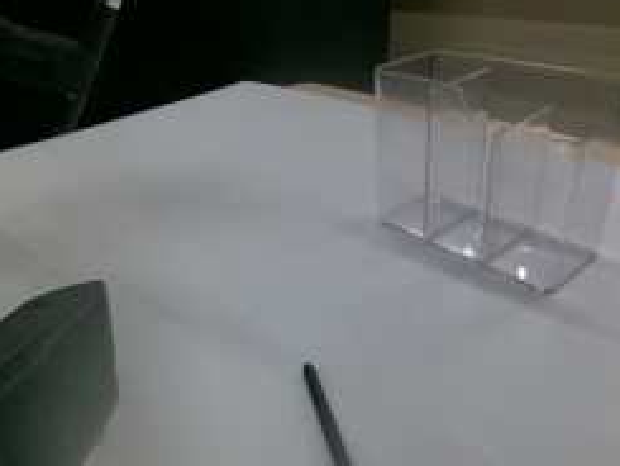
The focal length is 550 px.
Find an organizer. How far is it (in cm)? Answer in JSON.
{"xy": [499, 130], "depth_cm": 26.8}
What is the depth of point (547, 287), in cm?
29.0
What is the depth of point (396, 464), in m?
0.207
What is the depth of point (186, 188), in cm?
43.4
